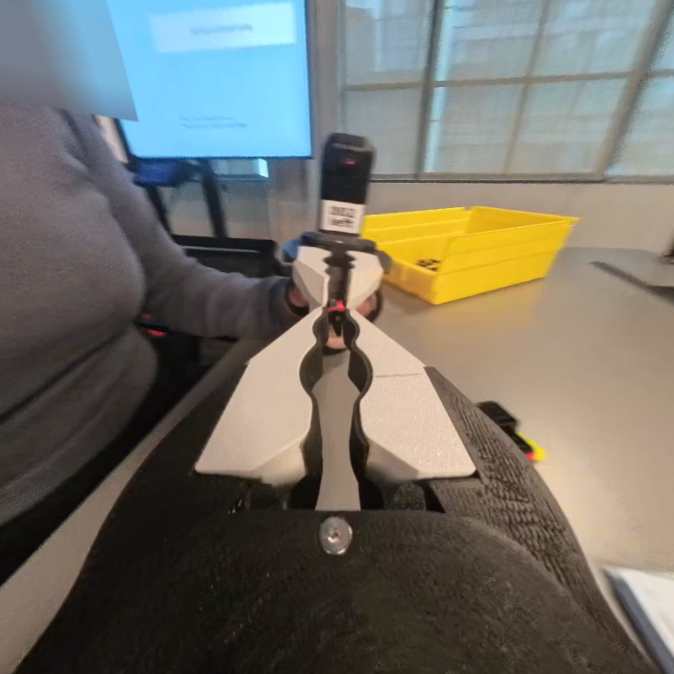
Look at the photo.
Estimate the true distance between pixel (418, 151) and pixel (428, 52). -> approx. 65.4 centimetres
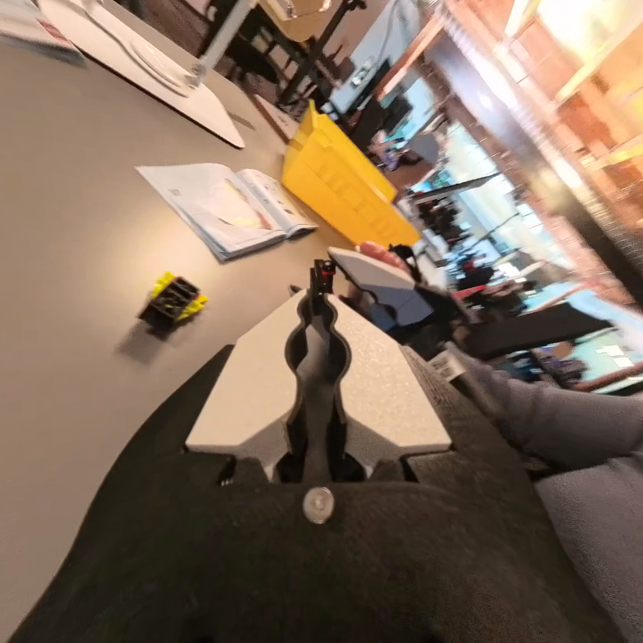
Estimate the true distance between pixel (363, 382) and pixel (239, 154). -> approx. 44.8 centimetres
